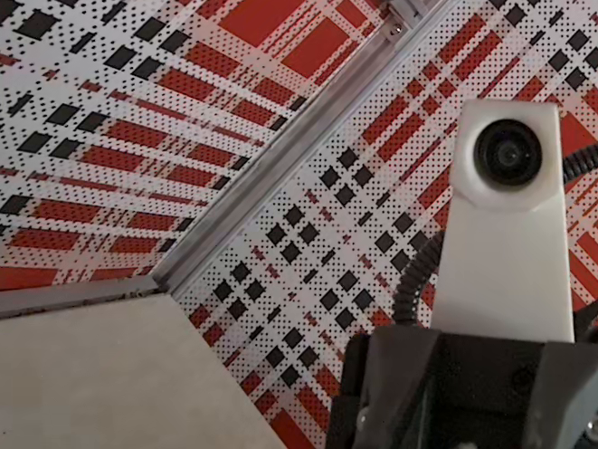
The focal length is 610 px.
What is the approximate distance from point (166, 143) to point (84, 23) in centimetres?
19.8

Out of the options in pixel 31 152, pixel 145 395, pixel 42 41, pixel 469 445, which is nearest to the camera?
pixel 469 445

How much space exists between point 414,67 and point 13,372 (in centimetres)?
50.9

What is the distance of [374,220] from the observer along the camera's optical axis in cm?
80.5

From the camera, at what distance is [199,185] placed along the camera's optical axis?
2.666 feet

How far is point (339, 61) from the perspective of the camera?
775 millimetres

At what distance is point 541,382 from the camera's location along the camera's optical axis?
146mm

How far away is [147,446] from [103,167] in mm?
254

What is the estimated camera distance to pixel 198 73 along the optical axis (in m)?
0.65

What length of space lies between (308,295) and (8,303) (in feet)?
1.04

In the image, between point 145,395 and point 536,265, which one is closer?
point 536,265

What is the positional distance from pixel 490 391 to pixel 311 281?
66.4 cm

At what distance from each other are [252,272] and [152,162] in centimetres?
21.5

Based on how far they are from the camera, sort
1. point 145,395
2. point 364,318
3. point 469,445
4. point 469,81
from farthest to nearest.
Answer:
point 364,318, point 469,81, point 145,395, point 469,445

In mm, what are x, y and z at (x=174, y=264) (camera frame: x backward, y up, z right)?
(-887, -47, -147)

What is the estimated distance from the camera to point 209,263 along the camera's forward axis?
90.3 centimetres

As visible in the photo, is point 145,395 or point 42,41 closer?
point 42,41

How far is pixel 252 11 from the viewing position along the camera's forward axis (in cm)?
61.0

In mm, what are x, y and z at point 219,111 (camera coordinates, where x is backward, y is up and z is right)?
(-720, 116, -77)

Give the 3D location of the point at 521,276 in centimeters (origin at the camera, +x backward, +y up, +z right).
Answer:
(-18.8, -1.6, 7.1)

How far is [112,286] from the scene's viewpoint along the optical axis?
818mm

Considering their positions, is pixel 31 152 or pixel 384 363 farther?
pixel 31 152

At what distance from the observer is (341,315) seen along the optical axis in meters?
0.82
